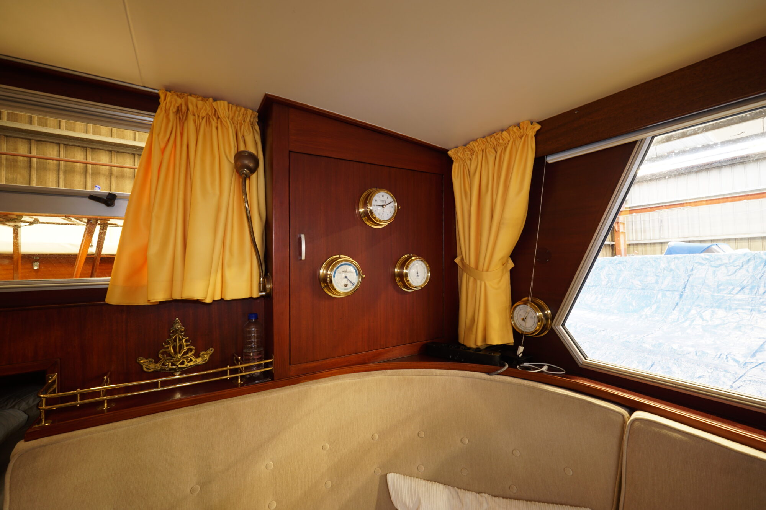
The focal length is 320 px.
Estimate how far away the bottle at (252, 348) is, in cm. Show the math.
Edge pixels: (253, 313), (252, 383)
Actual span ≈ 23.2 cm
Span in the image = √((253 - 252)² + (383 - 313)²) = 70 px
Distance = focal length · actual span / span in the image = 320 · 23.2 / 70 = 106.1 cm
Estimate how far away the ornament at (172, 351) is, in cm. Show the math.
Edge pixels: (184, 327), (143, 370)
Actual span ≈ 18.5 cm
Span in the image = √((184 - 143)² + (370 - 327)²) = 59 px
Distance = focal length · actual span / span in the image = 320 · 18.5 / 59 = 100.3 cm
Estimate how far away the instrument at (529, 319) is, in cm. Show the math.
Edge pixels: (510, 317), (552, 317)
Actual span ≈ 15.2 cm
Span in the image = 552 - 510 = 42 px
Distance = focal length · actual span / span in the image = 320 · 15.2 / 42 = 115.8 cm
